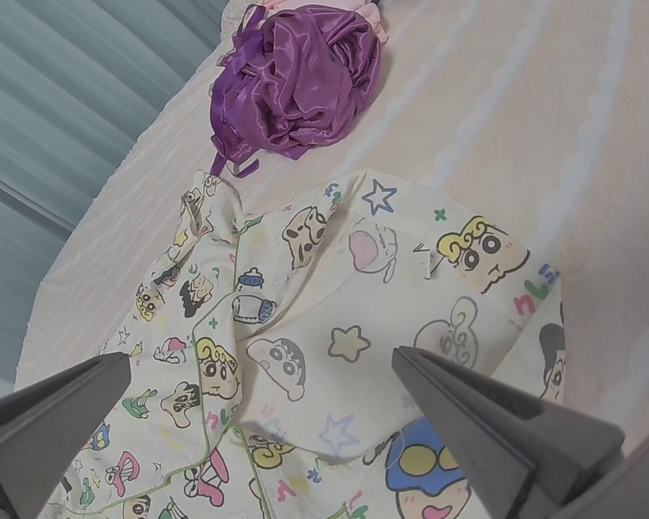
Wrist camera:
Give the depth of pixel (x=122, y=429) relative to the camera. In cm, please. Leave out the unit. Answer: 23.7
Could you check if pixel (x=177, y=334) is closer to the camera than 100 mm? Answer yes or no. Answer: no
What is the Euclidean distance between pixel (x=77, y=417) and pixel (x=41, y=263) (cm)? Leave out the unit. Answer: 186.0
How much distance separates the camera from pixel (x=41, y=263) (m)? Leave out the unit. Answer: 1.144
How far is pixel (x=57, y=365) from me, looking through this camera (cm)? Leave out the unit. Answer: 42.4
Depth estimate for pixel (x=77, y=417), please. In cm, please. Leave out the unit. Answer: 5.5
